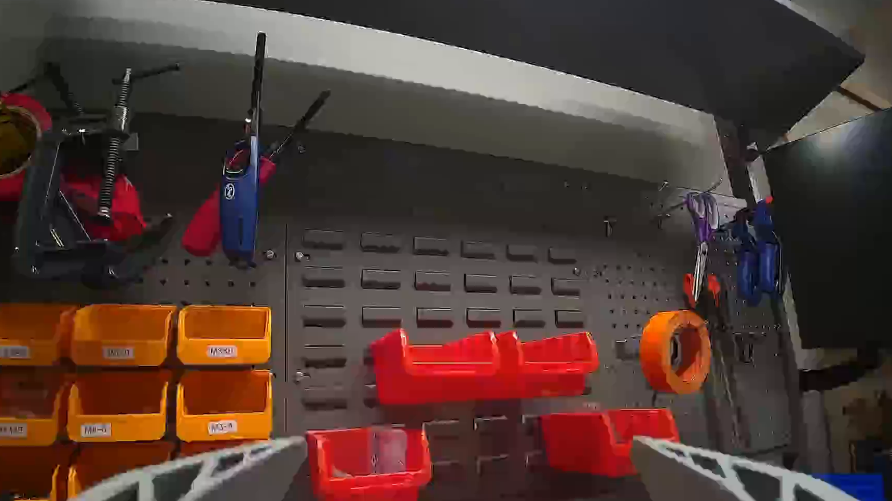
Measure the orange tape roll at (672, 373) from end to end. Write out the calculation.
Actual size ~ 11.3 cm
Endpoints: (675, 311), (675, 393)
Size in the image = 393 - 311 = 82 px
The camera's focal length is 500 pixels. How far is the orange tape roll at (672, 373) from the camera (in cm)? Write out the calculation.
Distance from the camera = focal length * actual size / size in the image = 500 * 11.3 / 82 = 68.9 cm
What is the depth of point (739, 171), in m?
1.044
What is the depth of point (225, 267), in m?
0.593
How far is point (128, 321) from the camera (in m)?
0.513
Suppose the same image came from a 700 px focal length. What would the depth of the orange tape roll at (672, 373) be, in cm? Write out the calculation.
Distance from the camera = focal length * actual size / size in the image = 700 * 11.3 / 82 = 96.5 cm
